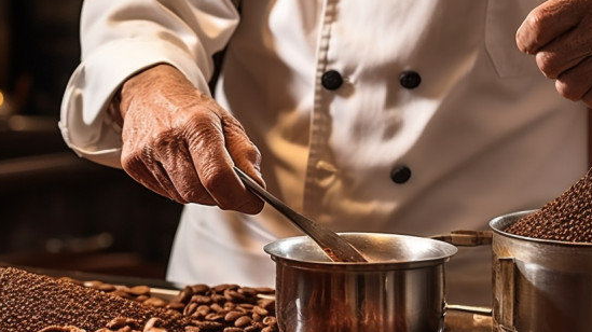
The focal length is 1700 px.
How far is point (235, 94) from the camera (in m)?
1.485
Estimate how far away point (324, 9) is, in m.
1.401
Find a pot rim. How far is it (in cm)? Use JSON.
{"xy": [377, 238], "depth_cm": 118.4}
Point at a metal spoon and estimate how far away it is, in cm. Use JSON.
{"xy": [307, 224], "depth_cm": 114.3}
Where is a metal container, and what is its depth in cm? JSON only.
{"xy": [362, 302], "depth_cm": 107.8}
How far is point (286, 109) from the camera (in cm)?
144.8
